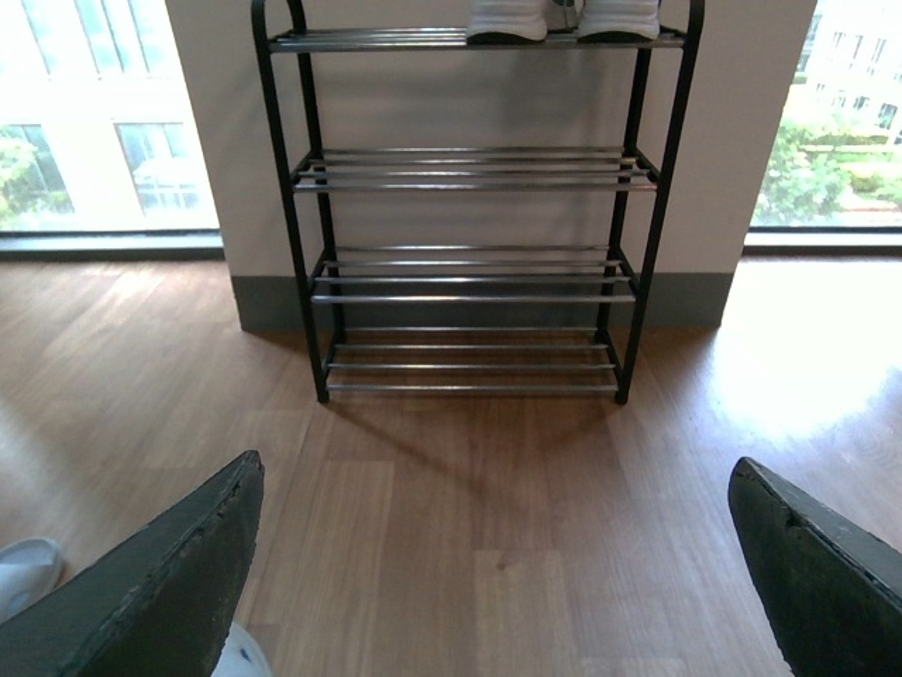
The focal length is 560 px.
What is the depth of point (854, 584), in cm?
7.2
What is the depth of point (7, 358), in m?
1.038
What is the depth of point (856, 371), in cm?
100.2
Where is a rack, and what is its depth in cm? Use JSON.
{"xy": [415, 356], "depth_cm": 105.1}
